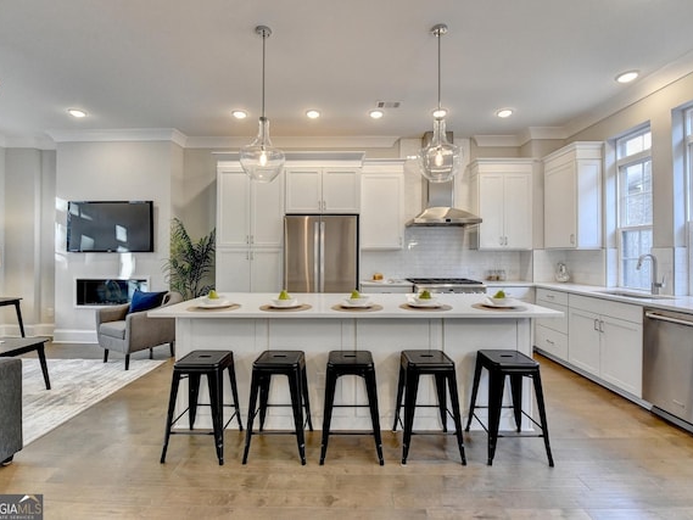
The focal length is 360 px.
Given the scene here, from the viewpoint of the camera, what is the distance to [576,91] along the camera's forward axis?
3.71 m

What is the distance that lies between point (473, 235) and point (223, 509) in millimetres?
4368

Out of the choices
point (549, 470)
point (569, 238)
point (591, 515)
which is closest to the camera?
point (591, 515)

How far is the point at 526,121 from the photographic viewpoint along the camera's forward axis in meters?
4.56

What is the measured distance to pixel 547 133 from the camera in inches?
190

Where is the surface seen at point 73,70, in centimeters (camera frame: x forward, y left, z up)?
(337, 250, 175)

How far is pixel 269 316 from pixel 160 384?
2.01 meters

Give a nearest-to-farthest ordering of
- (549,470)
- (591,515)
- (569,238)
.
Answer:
(591,515) → (549,470) → (569,238)

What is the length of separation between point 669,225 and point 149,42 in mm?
4775

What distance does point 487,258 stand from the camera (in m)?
5.21

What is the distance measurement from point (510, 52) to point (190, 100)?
3263 mm

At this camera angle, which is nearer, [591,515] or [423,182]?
[591,515]

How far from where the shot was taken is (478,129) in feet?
16.1

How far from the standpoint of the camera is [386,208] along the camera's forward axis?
4913mm

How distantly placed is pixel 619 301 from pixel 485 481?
84.0 inches

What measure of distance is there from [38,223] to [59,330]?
5.46ft

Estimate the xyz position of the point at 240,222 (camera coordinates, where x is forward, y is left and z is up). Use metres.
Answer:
(4.75, 1.38, 0.49)

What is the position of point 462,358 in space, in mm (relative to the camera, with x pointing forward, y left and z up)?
(2555, -831, -706)

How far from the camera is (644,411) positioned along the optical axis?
289cm

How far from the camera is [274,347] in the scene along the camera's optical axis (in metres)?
2.59

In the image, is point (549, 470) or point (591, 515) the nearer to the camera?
point (591, 515)

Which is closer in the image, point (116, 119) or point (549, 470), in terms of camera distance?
point (549, 470)

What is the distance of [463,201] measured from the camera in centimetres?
524
